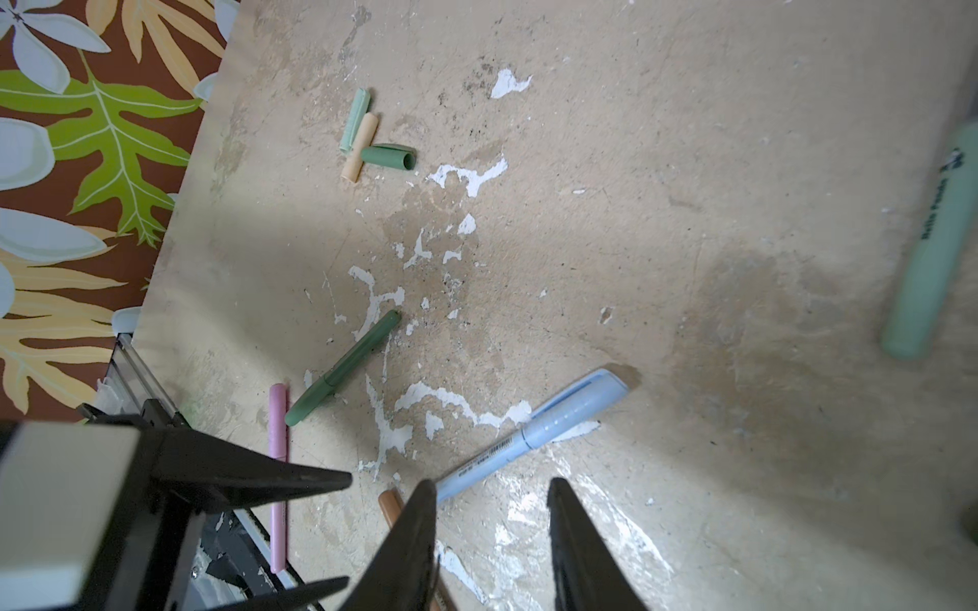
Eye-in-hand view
tool tip to the pink pen at (277, 430) along axis	15.8 cm
the pink pen at (277, 430) horizontal side vs hand	left
